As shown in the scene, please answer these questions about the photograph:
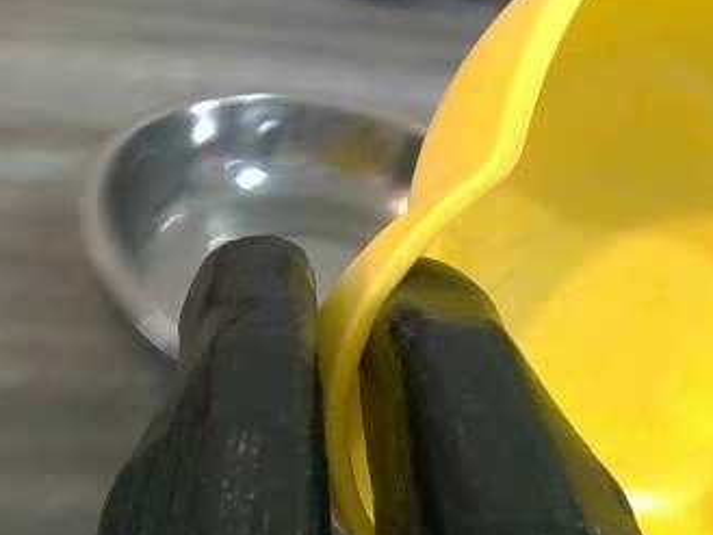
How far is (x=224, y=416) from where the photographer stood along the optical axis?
0.218 feet

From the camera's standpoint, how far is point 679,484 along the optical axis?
6.29 inches

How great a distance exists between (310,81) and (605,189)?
27.0cm

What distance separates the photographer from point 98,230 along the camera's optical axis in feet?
0.751

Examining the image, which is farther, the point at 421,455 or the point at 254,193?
the point at 254,193

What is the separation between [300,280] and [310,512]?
31mm

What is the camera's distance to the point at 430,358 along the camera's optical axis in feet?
0.243

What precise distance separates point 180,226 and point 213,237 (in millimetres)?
11

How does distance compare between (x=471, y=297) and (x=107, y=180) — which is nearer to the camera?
(x=471, y=297)

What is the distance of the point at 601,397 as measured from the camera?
158 millimetres

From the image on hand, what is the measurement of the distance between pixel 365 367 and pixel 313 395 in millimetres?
17

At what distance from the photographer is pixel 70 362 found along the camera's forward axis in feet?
0.747

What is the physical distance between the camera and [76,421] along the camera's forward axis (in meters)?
0.214

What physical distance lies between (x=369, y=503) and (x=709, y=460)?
9.0 centimetres

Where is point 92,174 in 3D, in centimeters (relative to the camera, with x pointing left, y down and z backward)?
(7.6, -2.6, -24.5)

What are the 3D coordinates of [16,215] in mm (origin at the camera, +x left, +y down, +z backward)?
(107, -16, -269)

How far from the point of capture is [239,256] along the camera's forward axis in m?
0.092

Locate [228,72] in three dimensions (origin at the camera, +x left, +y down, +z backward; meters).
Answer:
(0.058, -0.088, -0.393)

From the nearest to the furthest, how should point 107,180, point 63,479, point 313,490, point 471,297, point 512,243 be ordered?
point 313,490 < point 471,297 < point 512,243 < point 63,479 < point 107,180

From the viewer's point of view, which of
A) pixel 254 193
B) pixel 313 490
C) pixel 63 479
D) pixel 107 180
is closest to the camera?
pixel 313 490

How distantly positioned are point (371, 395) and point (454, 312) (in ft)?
0.037

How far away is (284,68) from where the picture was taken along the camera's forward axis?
1.357 feet

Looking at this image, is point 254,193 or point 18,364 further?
point 254,193
